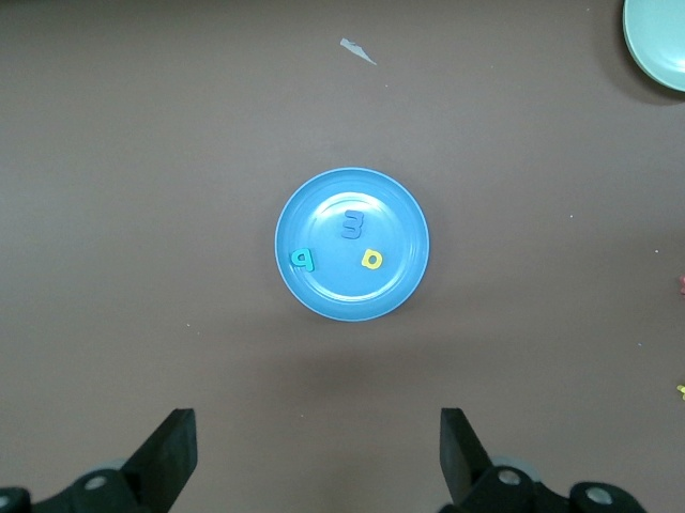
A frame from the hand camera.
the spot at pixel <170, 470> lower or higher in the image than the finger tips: lower
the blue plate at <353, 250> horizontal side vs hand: right
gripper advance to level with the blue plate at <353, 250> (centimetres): 39.1
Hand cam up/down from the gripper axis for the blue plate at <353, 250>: up
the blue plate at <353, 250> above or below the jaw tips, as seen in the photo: above
